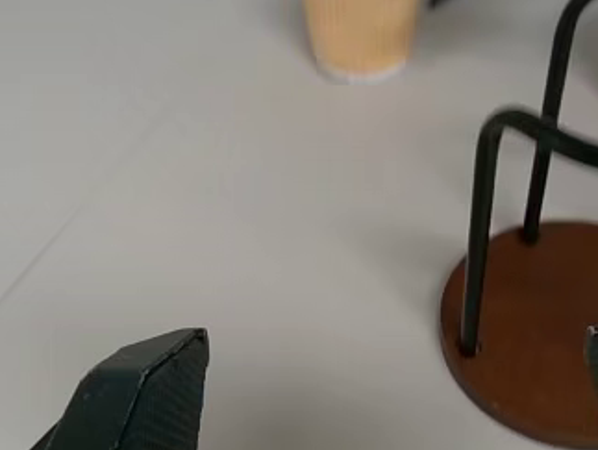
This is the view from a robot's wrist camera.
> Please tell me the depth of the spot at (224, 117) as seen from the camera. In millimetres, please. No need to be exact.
401 millimeters
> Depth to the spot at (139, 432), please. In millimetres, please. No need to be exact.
72 millimeters
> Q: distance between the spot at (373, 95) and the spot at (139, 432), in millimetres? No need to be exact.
343 millimeters
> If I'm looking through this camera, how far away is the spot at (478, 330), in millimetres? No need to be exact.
273 millimeters
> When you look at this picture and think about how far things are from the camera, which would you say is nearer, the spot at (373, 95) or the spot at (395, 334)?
the spot at (395, 334)
